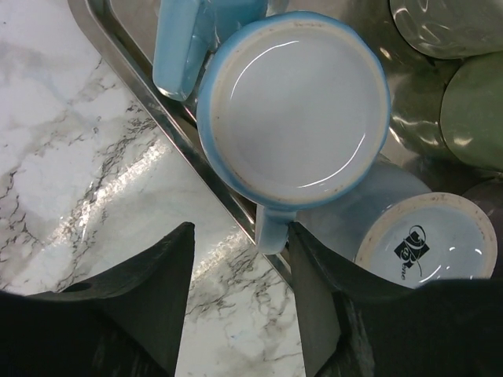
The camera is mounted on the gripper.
Question: Quick check: is the cream-lined light blue cup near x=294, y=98 less than 10 centimetres wide? Write 1 for yes and 0 for no.
Answer: 1

Question: Horizontal direction for moving the handle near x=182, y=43 to the cream-lined light blue cup? (left/right)
Answer: right

